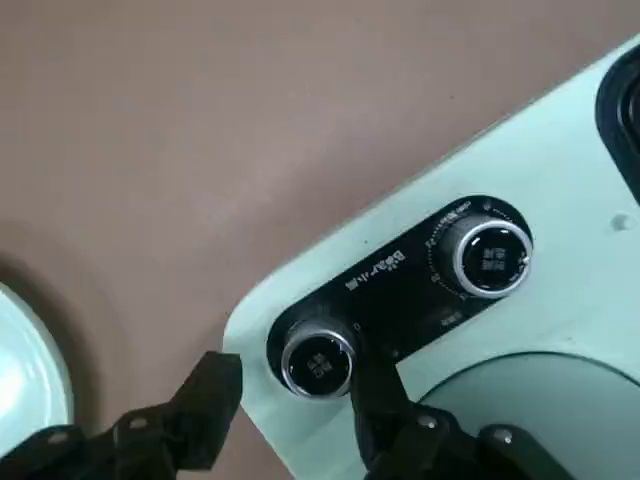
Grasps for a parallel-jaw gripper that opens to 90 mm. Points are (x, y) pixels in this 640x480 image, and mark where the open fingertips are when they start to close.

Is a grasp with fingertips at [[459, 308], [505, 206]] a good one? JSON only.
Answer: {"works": true}

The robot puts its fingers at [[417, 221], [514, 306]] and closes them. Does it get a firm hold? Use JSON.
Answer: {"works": true}

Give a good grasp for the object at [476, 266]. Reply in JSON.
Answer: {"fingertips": [[449, 312], [501, 195]]}

